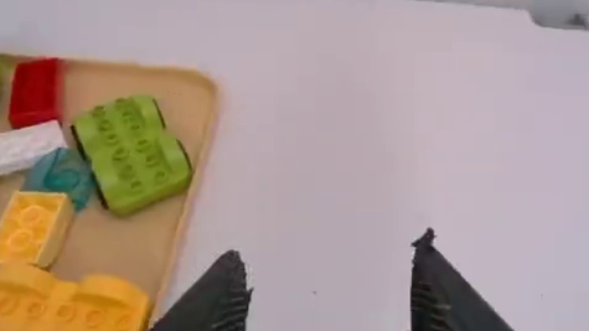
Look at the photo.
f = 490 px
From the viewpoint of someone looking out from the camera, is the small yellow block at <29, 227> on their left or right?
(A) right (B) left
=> B
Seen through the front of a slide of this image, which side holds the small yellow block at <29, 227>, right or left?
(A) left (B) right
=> A
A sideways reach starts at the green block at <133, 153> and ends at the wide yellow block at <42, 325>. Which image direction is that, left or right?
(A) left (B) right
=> A
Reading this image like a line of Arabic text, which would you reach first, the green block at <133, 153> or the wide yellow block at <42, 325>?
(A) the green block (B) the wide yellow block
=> A
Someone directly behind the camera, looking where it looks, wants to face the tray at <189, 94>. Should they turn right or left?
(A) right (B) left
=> B
